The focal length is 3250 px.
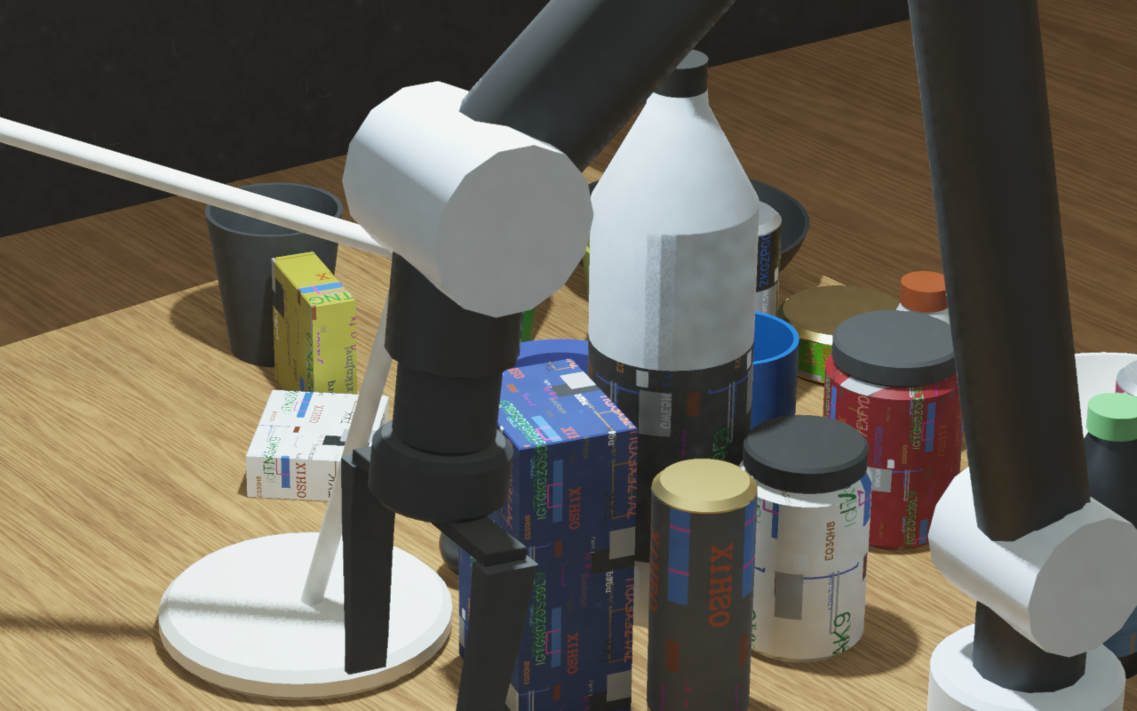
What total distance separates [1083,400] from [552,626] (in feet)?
1.485

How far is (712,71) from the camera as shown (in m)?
5.099

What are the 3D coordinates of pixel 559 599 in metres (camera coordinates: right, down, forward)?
(-0.005, 0.122, 1.629)

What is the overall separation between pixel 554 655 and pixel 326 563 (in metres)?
0.152

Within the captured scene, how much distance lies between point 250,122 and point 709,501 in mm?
3123

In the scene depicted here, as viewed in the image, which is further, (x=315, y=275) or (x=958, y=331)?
(x=315, y=275)

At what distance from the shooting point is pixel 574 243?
135.2cm

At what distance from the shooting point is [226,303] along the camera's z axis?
6.663ft

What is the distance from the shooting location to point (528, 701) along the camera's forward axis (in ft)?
5.408

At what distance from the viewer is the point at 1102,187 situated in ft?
15.395

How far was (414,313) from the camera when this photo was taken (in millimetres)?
1360

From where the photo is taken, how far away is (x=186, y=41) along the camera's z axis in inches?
178.76

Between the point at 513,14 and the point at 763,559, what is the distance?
3.222 metres

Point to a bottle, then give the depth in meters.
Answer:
(674, 291), 1.665 meters

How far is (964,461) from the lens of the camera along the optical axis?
1.932 m

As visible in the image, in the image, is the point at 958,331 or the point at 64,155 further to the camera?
the point at 64,155

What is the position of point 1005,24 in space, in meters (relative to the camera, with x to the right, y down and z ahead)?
(0.195, -0.147, 1.444)

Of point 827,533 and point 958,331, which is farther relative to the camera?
point 827,533

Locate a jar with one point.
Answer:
[899,415]
